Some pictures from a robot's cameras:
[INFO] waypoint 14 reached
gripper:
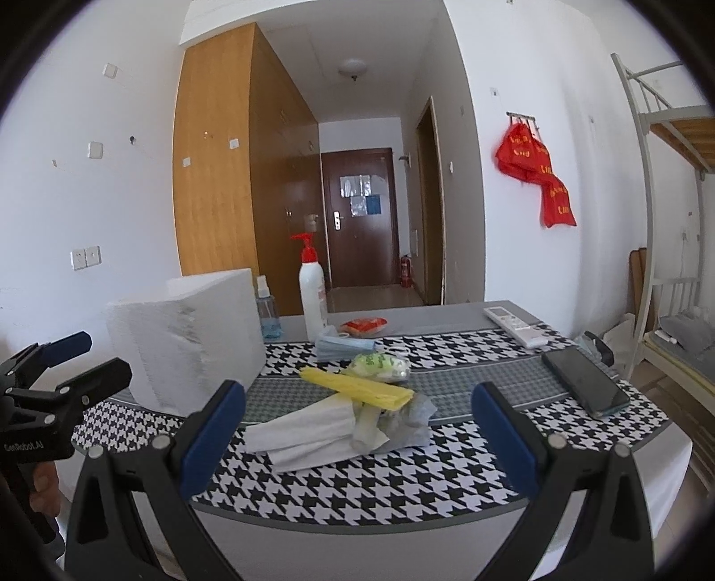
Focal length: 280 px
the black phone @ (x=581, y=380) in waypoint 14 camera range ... 10 inches
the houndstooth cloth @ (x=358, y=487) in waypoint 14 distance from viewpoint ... 8 inches
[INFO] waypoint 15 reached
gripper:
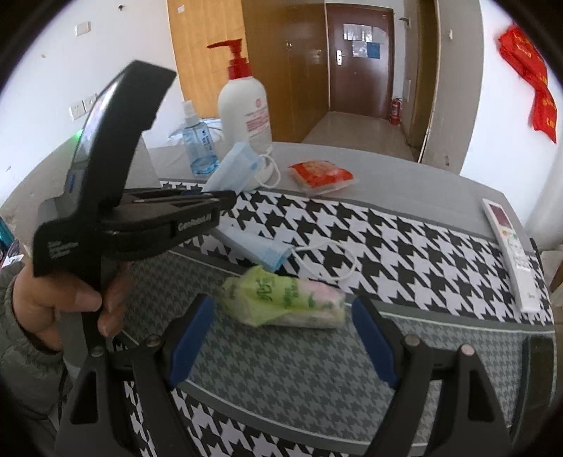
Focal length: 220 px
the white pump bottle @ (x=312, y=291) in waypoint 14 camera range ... 19 inches
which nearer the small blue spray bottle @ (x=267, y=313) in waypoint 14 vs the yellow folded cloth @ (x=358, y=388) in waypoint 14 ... The yellow folded cloth
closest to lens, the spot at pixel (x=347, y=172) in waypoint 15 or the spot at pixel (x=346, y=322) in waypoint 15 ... The spot at pixel (x=346, y=322) in waypoint 15
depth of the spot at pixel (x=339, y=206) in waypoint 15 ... 10 inches
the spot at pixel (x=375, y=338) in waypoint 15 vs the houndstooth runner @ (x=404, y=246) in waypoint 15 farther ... The houndstooth runner @ (x=404, y=246) in waypoint 15
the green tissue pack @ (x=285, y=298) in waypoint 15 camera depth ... 5 inches
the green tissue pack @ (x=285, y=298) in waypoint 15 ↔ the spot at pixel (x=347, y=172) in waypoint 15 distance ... 7 inches
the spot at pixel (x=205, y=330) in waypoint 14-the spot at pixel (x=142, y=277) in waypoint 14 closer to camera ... The spot at pixel (x=205, y=330) in waypoint 14
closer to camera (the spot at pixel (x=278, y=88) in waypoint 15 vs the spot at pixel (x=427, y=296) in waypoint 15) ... The spot at pixel (x=427, y=296) in waypoint 15
